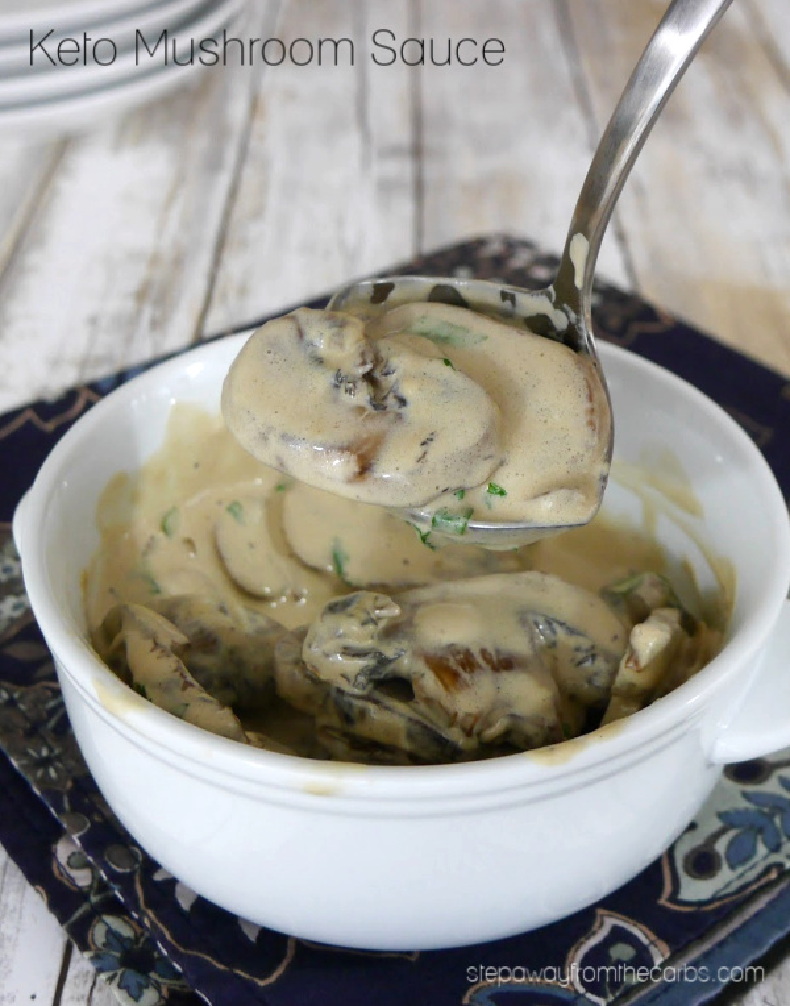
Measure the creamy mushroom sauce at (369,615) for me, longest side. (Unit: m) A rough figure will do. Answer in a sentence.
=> Along its longest axis, the creamy mushroom sauce at (369,615) measures 0.10 metres.
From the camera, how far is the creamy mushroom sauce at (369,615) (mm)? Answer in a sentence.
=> Along the camera's viewing axis, the creamy mushroom sauce at (369,615) is 274 millimetres out.
